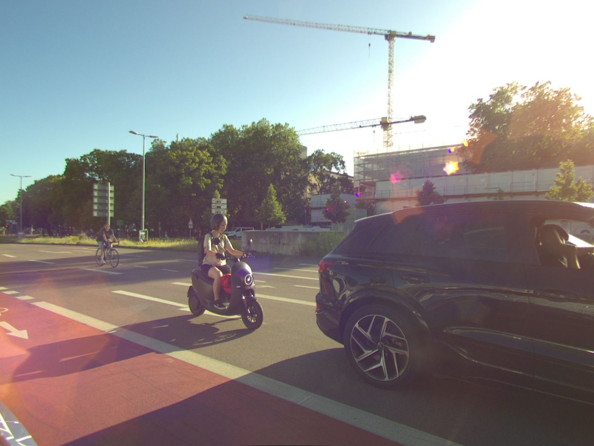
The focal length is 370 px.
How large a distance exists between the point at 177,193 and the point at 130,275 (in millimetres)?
60623

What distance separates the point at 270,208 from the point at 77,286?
3189 cm

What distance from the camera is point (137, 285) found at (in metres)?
9.67

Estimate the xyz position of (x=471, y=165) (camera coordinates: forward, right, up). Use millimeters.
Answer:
(60159, 27955, 8938)

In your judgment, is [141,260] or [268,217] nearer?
[141,260]

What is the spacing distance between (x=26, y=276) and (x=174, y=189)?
53.7 m

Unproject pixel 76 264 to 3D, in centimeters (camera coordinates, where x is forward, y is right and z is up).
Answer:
(1554, -943, -171)

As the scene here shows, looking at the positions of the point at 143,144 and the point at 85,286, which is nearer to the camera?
the point at 85,286

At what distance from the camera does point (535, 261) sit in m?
2.76

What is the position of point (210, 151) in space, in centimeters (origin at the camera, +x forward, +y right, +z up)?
(6976, -1647, 1315)

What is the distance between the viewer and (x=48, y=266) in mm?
14728

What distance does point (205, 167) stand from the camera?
60.8 m

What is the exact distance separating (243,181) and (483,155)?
43.0 meters

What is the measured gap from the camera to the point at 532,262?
2770 mm

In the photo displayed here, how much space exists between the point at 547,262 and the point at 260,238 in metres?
15.6

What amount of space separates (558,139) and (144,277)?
173ft

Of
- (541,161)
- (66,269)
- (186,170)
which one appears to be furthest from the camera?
(186,170)

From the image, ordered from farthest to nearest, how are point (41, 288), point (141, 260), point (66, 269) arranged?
point (141, 260) > point (66, 269) > point (41, 288)

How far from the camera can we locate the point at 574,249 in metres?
3.40

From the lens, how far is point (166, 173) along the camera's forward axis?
197ft

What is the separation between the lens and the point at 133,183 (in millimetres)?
75807

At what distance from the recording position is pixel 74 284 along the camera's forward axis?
9.77 metres

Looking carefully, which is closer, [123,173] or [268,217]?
[268,217]
